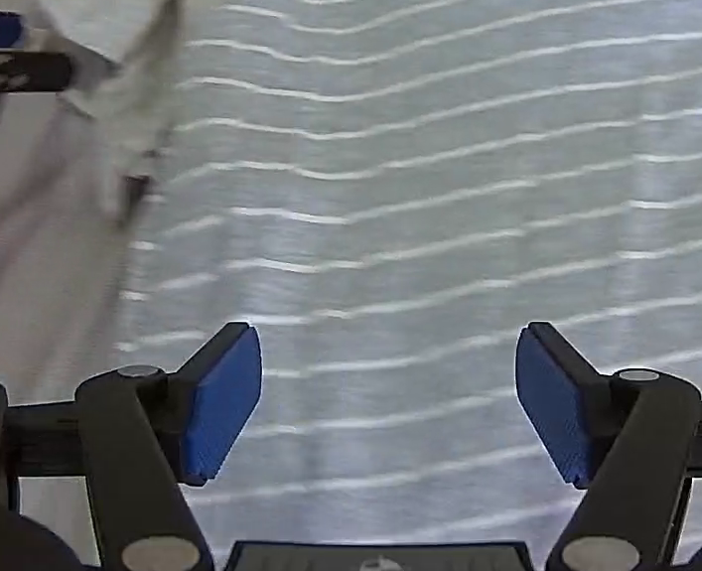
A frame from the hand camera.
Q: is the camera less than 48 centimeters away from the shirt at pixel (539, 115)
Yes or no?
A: yes
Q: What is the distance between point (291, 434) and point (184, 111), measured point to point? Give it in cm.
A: 14.6
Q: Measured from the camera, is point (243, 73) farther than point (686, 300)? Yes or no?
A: yes
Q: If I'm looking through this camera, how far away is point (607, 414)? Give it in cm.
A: 9.6
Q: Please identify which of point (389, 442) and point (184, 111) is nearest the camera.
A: point (389, 442)
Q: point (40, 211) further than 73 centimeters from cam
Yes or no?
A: no
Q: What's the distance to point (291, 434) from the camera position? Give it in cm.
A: 24.4
